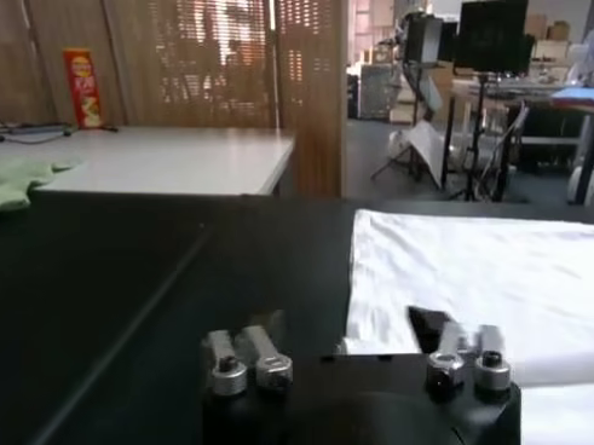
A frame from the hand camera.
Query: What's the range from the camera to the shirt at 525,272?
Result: 373 millimetres
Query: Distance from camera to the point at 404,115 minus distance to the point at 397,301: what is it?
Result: 5344 millimetres
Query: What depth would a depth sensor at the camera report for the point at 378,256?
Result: 412 millimetres
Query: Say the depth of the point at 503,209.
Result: 518 millimetres
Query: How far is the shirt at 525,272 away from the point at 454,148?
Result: 3370 millimetres
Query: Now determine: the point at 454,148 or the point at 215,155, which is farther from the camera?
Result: the point at 454,148
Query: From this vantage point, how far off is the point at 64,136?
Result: 1047 millimetres
